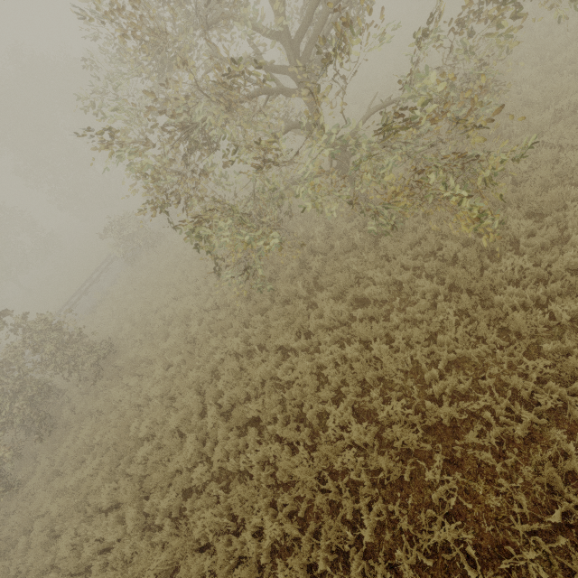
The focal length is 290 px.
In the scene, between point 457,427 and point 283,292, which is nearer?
point 457,427

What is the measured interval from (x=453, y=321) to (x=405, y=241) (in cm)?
306

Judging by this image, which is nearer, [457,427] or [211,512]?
[457,427]

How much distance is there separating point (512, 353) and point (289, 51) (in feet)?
27.5

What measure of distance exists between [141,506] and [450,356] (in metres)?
8.82

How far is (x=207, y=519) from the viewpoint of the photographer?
244 inches

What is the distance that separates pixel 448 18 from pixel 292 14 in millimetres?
13536

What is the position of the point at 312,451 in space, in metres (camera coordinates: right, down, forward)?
(0.54, 3.67, 6.54)

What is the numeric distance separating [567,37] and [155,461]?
1986cm

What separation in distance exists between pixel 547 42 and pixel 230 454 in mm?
17217

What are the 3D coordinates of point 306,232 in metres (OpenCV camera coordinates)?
(0.69, -2.22, 11.37)

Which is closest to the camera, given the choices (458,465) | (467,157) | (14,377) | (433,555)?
(433,555)

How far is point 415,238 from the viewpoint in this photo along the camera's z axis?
8.51 metres

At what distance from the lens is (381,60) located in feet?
62.3

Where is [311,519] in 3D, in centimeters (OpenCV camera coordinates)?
(44, 460, 576)

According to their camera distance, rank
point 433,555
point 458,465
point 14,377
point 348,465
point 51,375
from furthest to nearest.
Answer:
point 51,375 > point 14,377 > point 348,465 > point 458,465 > point 433,555

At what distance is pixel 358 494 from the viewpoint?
18.4 ft

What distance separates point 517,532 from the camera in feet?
14.2

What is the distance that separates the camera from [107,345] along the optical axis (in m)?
13.8

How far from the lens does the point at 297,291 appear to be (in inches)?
371

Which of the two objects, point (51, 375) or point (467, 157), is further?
point (51, 375)
